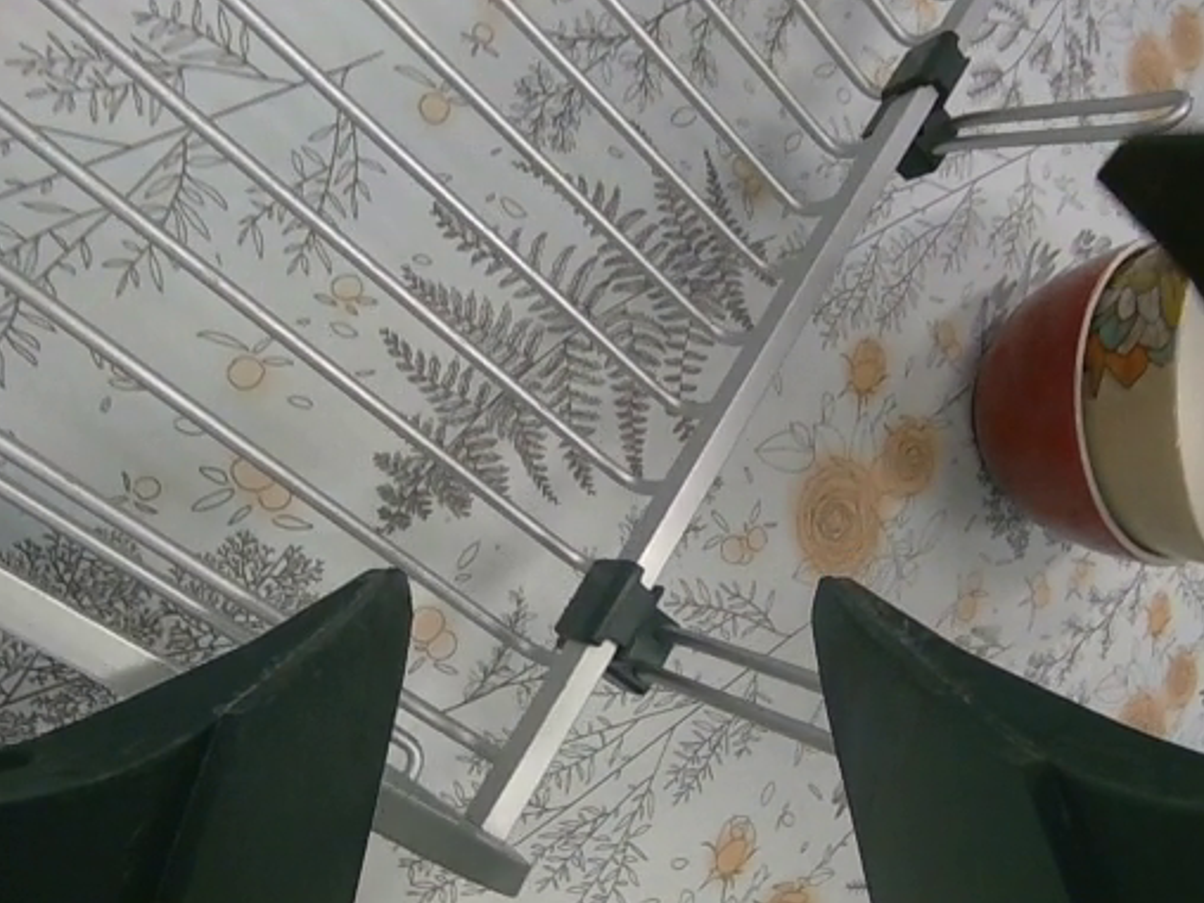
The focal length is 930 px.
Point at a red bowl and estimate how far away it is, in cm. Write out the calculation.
Pixel: (1027, 394)
Opposite edges: (1049, 283), (1072, 538)
Size in pixels = √((1072 - 1049)² + (538 - 283)²) = 256 px
Real size ≈ 9.1 cm
Depth = focal length · real size / size in pixels = 930 · 9.1 / 256 = 33.1 cm
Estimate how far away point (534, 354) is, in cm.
26.6
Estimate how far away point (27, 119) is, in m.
0.201
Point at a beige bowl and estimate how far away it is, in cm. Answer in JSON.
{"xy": [1190, 451], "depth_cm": 27.6}
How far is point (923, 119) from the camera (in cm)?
24.6
